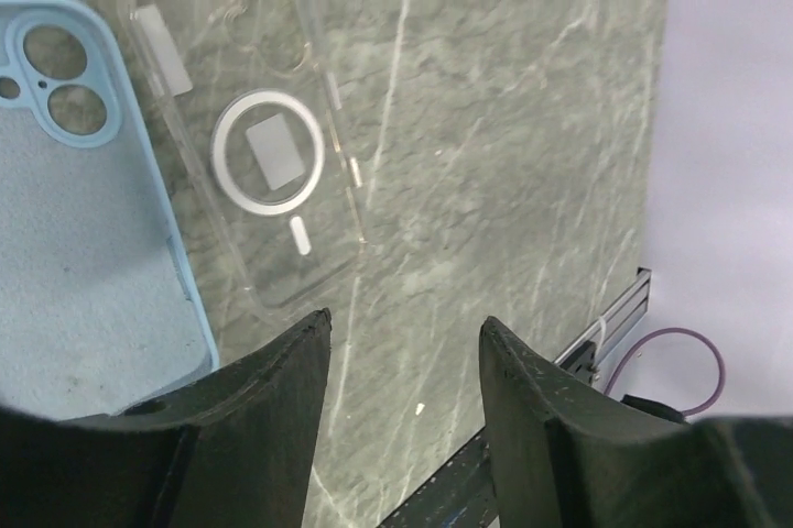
Question: What's the approach-axis offset to the light-blue case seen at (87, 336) from the fingertips? Reply in plain English.
Answer: Estimated 0.9 cm.

Question: Sideways move to line up with the light-blue case, please. Reply in plain English.
Answer: Looks like 12.1 cm left.

